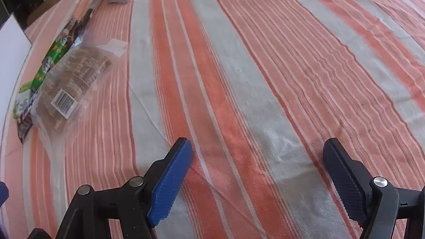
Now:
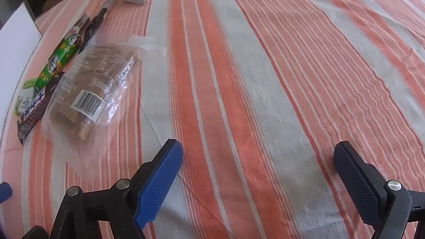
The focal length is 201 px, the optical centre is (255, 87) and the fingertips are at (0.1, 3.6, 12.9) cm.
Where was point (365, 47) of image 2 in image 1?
[330, 20]
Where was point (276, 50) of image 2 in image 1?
[246, 28]
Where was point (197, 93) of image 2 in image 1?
[178, 70]
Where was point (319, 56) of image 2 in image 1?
[286, 30]
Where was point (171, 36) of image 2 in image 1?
[153, 27]
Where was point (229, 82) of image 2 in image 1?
[205, 58]
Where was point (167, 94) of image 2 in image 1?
[152, 74]
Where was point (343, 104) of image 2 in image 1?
[309, 67]
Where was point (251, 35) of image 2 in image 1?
[224, 19]
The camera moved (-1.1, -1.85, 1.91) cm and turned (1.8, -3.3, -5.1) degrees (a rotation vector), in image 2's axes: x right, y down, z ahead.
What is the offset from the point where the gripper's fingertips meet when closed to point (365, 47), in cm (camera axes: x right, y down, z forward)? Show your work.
Same point in image 1: (330, 20)
Lens distortion: too large to triangulate
Estimated depth ≈ 17.1 cm
Right of the camera ≈ 10.7 cm
Down from the camera ≈ -3.8 cm
Offset = (right, down, depth) − fingertips = (10.7, -3.8, 17.1) − (0.1, 3.6, 12.9) = (10.6, -7.4, 4.2) cm
Would the fingertips close on that exact spot? no
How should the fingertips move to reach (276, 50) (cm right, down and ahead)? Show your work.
Same point in image 1: (246, 28)
Lens distortion: too large to triangulate
Estimated depth ≈ 16.8 cm
Right of the camera = (x − centre x) × depth ÷ focal length = (276 − 255) × 16.8 ÷ 201 = 1.8 cm
Down from the camera = (y − centre y) × depth ÷ focal length = (50 − 87) × 16.8 ÷ 201 = -3.1 cm
Offset = (right, down, depth) − fingertips = (1.8, -3.1, 16.8) − (0.1, 3.6, 12.9) = (1.7, -6.7, 3.9) cm
Would the fingertips close on that exact spot? no
